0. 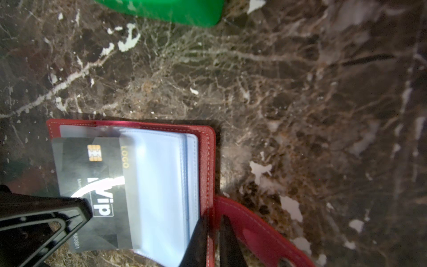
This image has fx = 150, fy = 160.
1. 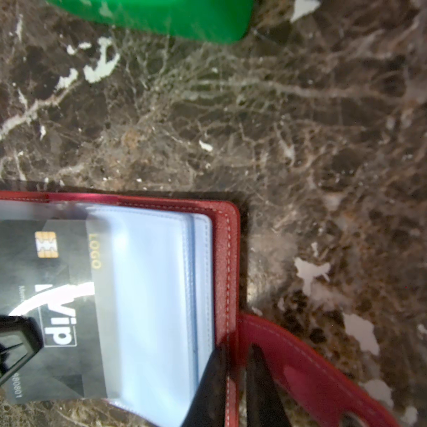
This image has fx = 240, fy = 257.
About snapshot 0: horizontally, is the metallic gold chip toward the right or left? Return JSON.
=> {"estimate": "left"}
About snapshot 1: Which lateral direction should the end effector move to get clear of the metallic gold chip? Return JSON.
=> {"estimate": "right"}
